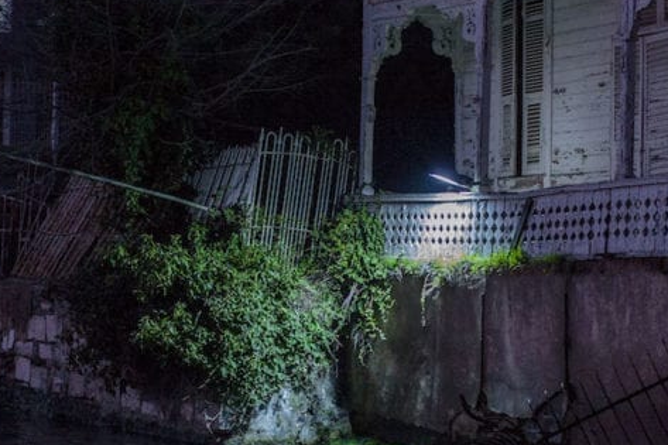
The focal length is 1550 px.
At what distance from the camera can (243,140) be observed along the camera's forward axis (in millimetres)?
24478

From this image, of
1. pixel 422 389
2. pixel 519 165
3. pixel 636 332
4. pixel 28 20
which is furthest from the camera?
pixel 28 20

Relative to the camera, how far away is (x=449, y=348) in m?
18.1

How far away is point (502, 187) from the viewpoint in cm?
2220

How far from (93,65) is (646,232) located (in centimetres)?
1009

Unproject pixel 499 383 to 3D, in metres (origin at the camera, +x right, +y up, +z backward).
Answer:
(1.84, -1.79, -17.12)

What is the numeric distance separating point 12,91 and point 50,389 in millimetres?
9055

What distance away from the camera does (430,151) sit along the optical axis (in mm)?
24758

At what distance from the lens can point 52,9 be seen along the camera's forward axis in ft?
78.6

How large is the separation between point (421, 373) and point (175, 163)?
5113 millimetres

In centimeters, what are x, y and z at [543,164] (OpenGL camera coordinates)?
(293, 81, -2173)

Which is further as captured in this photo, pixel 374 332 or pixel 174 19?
pixel 174 19

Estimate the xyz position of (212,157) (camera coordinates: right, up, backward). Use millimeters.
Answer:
(-1696, 904, -21787)

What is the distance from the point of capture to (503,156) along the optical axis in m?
22.4

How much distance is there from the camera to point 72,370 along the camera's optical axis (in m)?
22.4

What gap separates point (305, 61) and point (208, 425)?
7800 millimetres

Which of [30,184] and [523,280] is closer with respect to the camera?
[523,280]

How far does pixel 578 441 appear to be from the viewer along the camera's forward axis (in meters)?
15.7

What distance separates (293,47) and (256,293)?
289 inches

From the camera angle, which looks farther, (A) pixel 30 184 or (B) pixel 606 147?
(A) pixel 30 184

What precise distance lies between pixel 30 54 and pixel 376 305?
10.7 meters

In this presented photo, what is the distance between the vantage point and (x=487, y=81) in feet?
66.5

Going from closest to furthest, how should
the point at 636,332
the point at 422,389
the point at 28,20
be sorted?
the point at 636,332 < the point at 422,389 < the point at 28,20
